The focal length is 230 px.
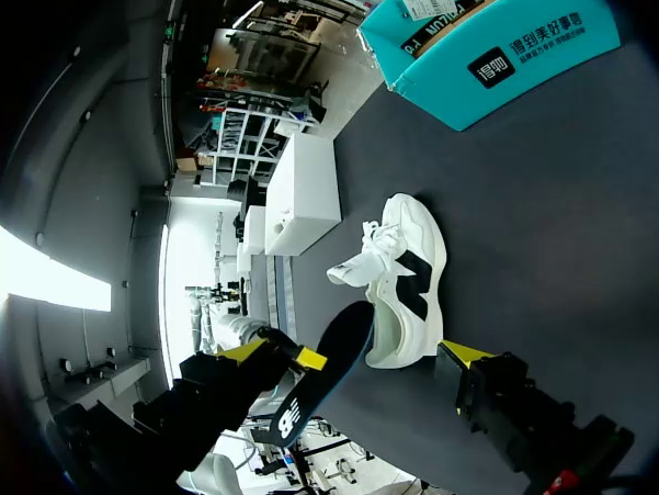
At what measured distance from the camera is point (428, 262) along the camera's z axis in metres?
0.327

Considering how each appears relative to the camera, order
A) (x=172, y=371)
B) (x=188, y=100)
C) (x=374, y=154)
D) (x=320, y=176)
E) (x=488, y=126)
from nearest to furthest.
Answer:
(x=488, y=126) < (x=374, y=154) < (x=320, y=176) < (x=188, y=100) < (x=172, y=371)

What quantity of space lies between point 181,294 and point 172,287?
25.9cm

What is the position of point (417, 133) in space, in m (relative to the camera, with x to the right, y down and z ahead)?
(0.167, -0.230, 0.394)

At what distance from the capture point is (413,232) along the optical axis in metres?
0.338

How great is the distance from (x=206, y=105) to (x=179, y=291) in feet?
11.504

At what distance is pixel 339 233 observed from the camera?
65.4 cm

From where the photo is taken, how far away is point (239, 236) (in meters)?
3.904

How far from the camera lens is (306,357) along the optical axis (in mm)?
300

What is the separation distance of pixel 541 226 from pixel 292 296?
0.971 m

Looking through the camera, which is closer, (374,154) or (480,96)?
(480,96)

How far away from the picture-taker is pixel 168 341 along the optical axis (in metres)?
3.632

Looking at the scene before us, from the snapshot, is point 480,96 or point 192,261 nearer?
point 480,96

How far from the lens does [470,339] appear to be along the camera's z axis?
0.895 ft

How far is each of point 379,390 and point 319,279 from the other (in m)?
0.409

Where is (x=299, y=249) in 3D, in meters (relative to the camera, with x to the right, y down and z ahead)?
(-0.111, 0.008, 0.863)

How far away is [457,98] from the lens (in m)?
0.235

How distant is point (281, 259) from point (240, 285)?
2655mm

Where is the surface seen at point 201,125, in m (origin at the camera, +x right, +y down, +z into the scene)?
(-1.931, -1.796, 2.672)

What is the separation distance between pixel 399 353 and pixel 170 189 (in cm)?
563.6

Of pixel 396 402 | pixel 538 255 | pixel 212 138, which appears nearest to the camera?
pixel 538 255

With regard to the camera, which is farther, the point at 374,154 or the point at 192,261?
the point at 192,261

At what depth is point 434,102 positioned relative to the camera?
0.252 m
